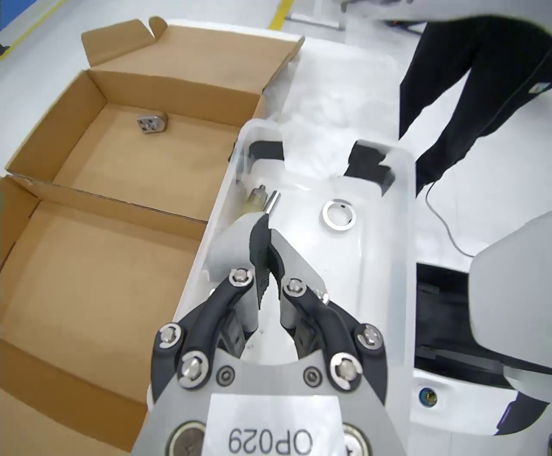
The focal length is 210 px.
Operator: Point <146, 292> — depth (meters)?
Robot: about 0.259m
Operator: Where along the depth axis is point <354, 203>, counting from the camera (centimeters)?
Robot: about 31.2cm
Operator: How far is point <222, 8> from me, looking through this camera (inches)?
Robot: about 61.3in
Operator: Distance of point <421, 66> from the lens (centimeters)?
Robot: about 64.4cm
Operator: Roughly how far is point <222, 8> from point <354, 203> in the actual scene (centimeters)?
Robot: about 223.0cm
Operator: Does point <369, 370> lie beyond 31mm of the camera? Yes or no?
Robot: yes
